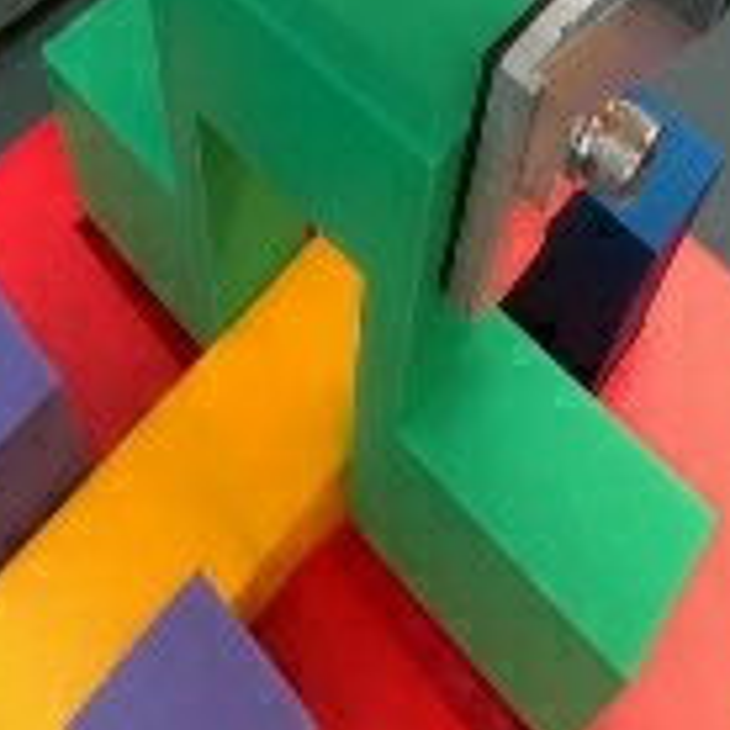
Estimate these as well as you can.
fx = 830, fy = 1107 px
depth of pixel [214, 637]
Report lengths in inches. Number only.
5.6
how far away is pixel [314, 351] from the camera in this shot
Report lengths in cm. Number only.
19.7
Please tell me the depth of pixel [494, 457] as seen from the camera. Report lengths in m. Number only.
0.164
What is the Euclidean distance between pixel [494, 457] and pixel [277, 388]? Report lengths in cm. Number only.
5.4
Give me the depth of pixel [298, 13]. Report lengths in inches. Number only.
4.9
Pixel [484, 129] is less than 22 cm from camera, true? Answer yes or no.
Yes.
